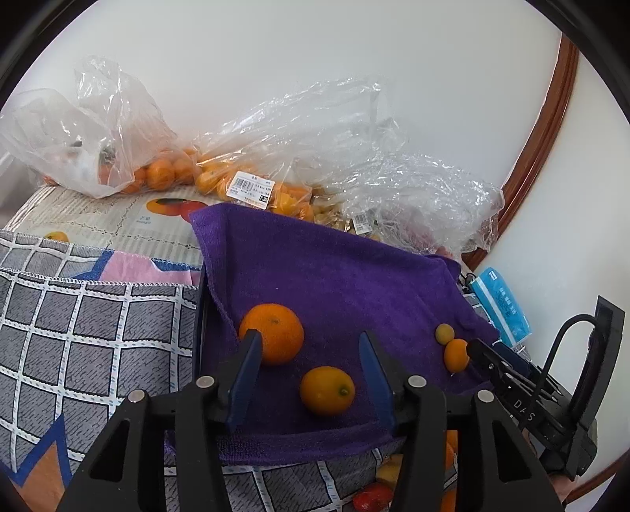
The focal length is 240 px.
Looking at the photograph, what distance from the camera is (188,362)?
0.437 ft

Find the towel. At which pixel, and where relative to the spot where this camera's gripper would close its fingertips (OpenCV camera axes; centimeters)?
(335, 276), offset (2.7, -3.2, 12.8)

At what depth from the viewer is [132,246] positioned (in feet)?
0.564

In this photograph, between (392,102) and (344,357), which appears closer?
(344,357)

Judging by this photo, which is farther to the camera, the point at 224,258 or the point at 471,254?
the point at 471,254

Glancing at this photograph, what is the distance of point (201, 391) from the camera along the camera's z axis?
68 millimetres

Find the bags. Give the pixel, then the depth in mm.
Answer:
(252, 185), 278 mm

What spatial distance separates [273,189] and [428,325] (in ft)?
0.815

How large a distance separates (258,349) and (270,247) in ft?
0.461

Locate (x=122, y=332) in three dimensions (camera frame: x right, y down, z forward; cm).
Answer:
(-12.3, 3.8, 12.0)

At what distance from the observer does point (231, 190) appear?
0.274 metres

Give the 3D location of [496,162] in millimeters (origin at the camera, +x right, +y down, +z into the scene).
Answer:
(478, -285, 436)

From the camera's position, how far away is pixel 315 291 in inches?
8.94

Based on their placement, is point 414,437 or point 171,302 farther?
point 171,302

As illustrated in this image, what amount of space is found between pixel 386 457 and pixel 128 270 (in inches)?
9.50

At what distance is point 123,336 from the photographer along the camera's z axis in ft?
0.388

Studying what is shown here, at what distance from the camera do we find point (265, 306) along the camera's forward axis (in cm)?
15.2

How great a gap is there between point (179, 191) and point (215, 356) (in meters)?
0.229

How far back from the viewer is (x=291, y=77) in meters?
0.267
